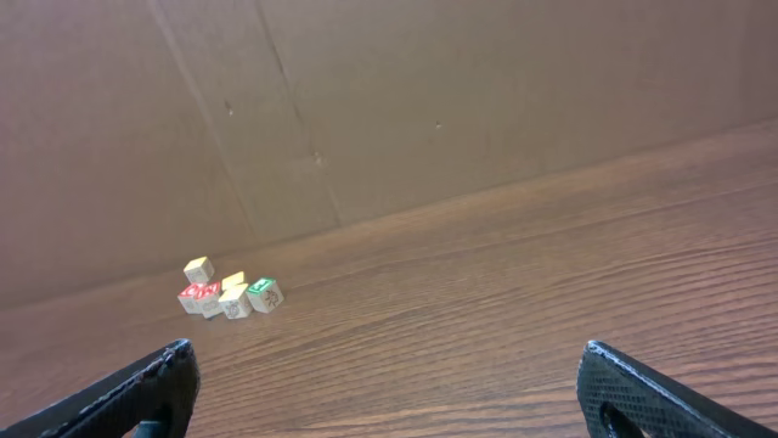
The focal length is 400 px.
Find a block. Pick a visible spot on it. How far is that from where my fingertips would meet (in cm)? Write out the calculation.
Where the fingertips would meet: pixel (384, 362), depth ≈ 9.5 cm
Block: pixel (265, 297), depth ≈ 48.2 cm
Ahead = object depth − fingertip depth = 48.2 − 9.5 = 38.7 cm
Right of the fingertips ≈ -14.6 cm
Down from the fingertips ≈ 6.3 cm
Straight-line distance = √(ahead² + right² + down²) = √(38.7² + (-14.6)² + 6.3²) = 41.8 cm
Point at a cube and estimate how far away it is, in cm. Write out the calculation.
Location: (207, 297)
Edge pixels: (207, 286), (210, 316)
Apparent span = √((210 − 207)² + (316 − 286)²) = 30 px
Actual span ≈ 3.9 cm
Distance = focal length × actual span ÷ apparent span = 400 × 3.9 ÷ 30 = 52.0 cm
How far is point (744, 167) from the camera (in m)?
0.467
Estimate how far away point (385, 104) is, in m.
0.579
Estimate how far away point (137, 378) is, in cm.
7.3
